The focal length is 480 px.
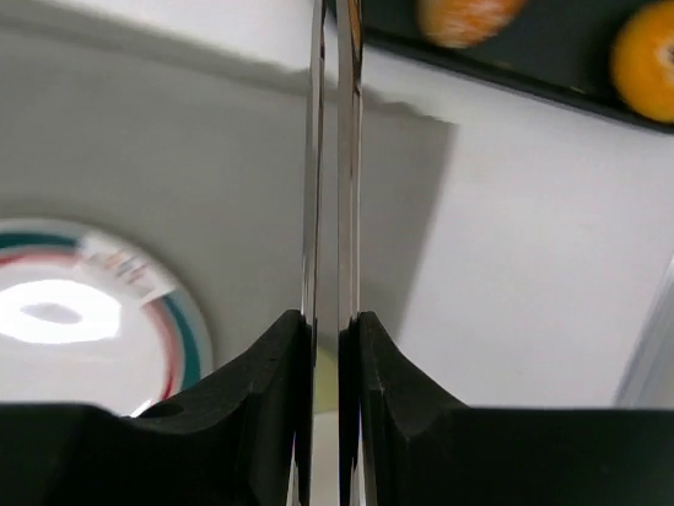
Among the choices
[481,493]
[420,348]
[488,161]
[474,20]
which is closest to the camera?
[481,493]

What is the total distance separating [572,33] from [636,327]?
0.286 m

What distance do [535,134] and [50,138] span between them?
1.098 feet

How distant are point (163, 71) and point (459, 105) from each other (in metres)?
0.202

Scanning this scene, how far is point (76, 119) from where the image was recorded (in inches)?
10.98

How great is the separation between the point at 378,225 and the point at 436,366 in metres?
0.149

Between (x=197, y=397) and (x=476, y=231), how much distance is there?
0.333 m

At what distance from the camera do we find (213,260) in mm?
326

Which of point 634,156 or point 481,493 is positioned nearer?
point 481,493

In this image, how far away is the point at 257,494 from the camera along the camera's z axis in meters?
0.087

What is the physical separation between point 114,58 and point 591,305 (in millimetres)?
427

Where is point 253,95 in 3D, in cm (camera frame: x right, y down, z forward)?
(-5.1, -9.6, 29.4)

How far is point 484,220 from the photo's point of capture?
0.383 metres

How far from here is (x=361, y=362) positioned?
10.8 centimetres

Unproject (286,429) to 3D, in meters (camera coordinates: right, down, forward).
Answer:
(-0.013, 0.044, 0.121)

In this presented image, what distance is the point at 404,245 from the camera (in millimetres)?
345

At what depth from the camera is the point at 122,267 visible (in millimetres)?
299

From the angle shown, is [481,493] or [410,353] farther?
[410,353]

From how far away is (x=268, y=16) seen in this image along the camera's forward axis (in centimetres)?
30.0

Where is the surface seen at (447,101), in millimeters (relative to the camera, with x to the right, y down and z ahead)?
(80, -109, 346)

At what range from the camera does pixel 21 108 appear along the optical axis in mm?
270

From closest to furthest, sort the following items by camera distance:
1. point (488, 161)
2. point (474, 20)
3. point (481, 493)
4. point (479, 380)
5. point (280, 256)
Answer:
point (481, 493)
point (474, 20)
point (280, 256)
point (488, 161)
point (479, 380)
